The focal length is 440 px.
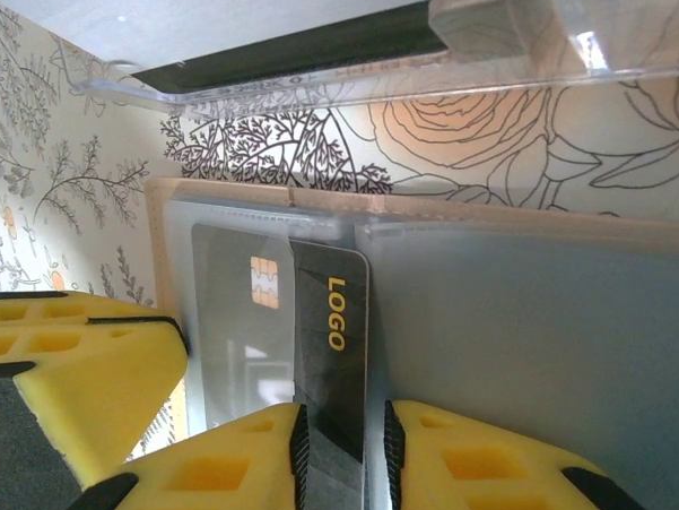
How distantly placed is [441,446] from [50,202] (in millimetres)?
200

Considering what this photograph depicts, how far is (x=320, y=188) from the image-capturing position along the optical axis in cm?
9.9

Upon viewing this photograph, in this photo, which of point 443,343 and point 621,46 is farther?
point 443,343

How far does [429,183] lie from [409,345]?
0.102 ft

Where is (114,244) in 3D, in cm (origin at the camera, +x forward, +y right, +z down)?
(16.5, -8.5, -0.4)

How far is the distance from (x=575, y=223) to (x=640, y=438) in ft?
0.109

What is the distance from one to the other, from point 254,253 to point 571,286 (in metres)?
0.067

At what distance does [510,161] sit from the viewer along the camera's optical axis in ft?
0.239

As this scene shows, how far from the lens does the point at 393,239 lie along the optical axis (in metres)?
0.084

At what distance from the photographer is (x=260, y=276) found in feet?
0.341

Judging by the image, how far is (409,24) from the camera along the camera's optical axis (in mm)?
61

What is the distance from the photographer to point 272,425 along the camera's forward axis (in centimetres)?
7.9

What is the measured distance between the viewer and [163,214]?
5.20 inches

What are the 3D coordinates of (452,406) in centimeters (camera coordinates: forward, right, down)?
(8.2, 2.1, 2.8)

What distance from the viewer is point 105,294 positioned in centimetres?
18.0

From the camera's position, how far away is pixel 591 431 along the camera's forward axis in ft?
0.223

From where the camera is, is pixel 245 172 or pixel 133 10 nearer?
pixel 133 10

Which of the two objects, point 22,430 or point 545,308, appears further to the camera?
point 22,430

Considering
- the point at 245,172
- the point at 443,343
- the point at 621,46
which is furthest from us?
the point at 245,172

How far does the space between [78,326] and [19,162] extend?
142 millimetres

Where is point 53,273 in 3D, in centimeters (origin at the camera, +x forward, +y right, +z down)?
(21.1, -13.8, 0.9)

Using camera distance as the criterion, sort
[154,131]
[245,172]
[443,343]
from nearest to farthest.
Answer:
[443,343]
[245,172]
[154,131]

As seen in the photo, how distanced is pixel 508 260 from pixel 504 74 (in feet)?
0.098
